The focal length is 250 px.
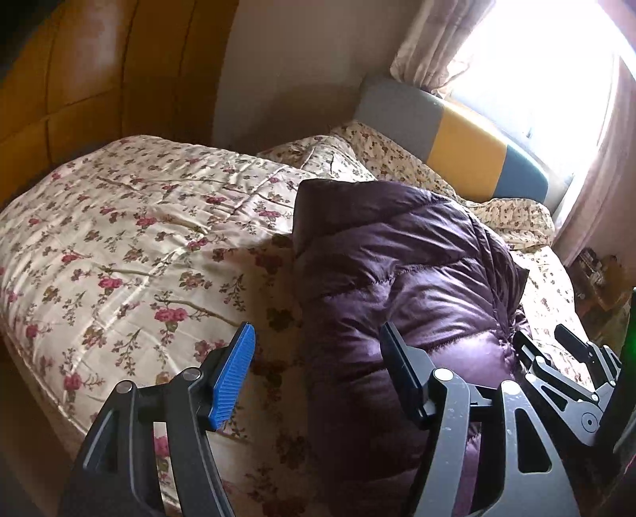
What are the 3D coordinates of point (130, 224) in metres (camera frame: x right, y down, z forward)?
(-0.261, -0.056, 0.262)

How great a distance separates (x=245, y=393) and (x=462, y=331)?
0.16 meters

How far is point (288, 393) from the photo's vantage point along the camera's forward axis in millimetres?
170

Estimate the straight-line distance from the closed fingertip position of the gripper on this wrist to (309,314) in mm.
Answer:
49

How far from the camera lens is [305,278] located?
0.670 feet

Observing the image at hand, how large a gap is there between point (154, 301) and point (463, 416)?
0.811 feet

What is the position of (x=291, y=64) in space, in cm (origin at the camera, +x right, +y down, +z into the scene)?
(-15.4, -117.0, 106.0)

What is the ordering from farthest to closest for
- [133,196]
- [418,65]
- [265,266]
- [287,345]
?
[418,65], [133,196], [265,266], [287,345]

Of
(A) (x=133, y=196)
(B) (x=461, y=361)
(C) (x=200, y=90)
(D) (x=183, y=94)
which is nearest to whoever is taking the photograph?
(B) (x=461, y=361)

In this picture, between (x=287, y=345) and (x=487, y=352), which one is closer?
(x=487, y=352)

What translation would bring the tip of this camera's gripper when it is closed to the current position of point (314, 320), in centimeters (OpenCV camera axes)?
(-0.3, 0.4, 4.0)

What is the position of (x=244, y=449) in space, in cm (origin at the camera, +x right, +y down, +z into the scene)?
(-5.1, 12.8, 12.9)

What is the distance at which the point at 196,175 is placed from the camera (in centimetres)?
38.7

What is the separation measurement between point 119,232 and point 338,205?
0.29 meters

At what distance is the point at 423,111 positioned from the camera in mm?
851

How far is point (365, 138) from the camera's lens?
3.049 feet

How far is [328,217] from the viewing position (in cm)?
22.8

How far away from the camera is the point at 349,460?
101 millimetres

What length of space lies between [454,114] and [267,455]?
125.3cm

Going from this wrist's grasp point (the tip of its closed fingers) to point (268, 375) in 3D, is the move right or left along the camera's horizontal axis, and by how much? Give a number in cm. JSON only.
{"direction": "left", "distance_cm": 4.0}

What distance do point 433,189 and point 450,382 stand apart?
103.7 cm

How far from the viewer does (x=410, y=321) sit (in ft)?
0.46

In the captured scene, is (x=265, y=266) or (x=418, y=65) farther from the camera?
(x=418, y=65)

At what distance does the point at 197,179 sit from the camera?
378 mm

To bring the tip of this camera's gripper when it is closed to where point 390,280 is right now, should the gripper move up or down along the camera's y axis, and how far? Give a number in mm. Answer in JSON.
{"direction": "up", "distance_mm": 24}

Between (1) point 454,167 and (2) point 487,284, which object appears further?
(1) point 454,167

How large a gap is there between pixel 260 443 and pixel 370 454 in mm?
83
